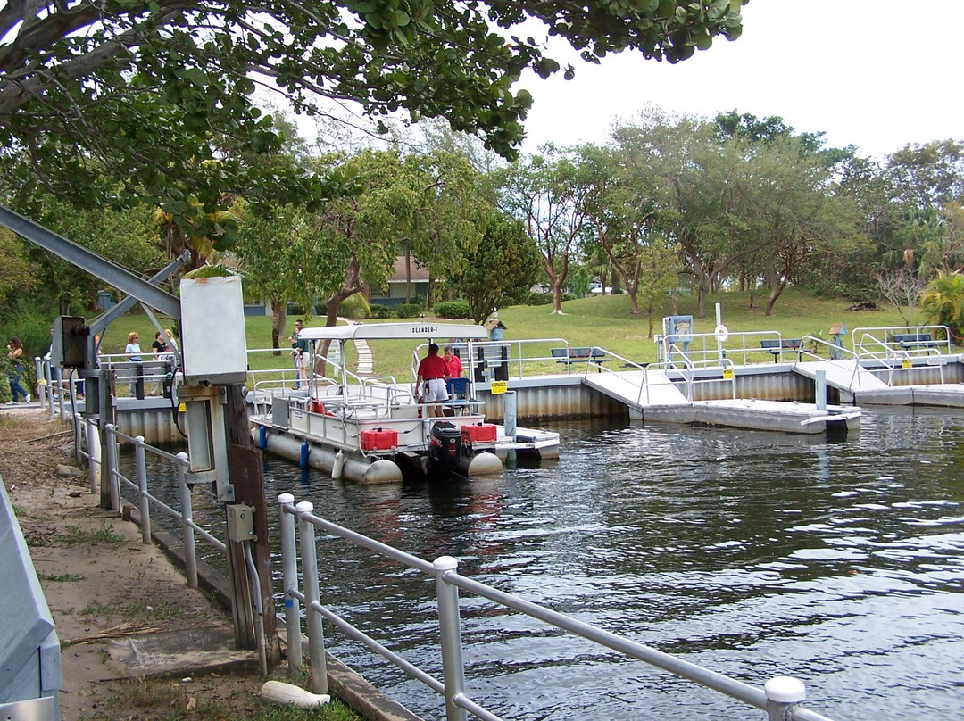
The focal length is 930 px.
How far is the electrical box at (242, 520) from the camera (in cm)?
611.7
